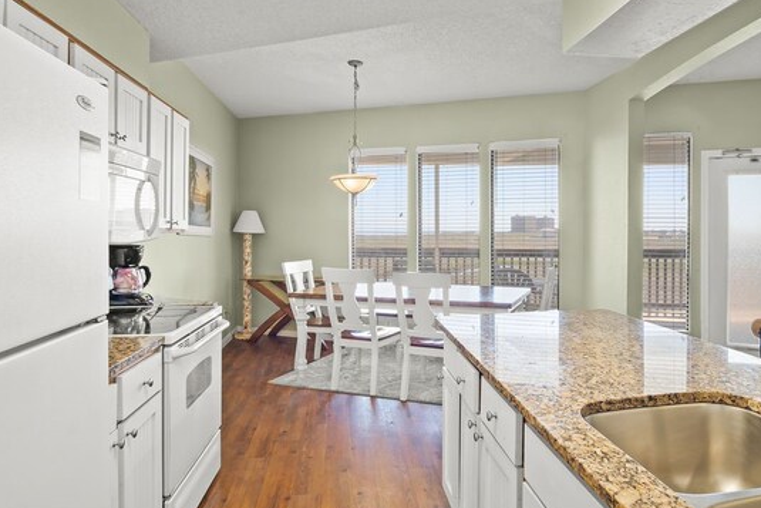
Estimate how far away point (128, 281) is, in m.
2.311
